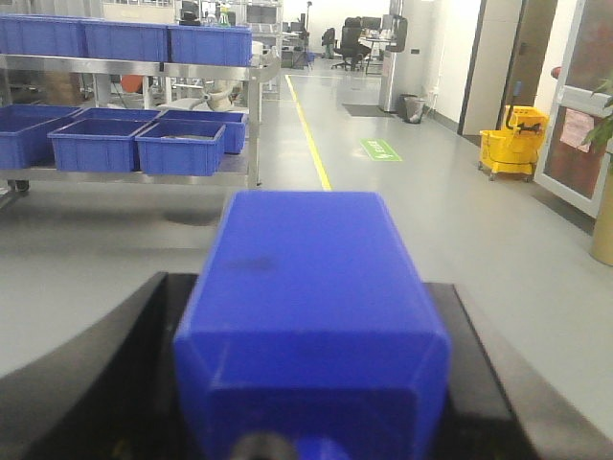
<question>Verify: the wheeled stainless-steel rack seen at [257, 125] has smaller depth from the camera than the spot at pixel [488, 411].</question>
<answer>Nope</answer>
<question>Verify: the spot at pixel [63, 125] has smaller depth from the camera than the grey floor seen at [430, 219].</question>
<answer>Yep</answer>
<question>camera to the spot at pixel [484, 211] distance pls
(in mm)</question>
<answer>The depth is 2927 mm.</answer>
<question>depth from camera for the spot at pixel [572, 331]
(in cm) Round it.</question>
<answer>Maybe 184 cm.</answer>
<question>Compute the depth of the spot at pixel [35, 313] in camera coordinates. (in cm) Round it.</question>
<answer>The spot at pixel [35, 313] sits about 175 cm away.</answer>
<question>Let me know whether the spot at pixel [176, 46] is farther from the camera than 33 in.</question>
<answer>Yep</answer>
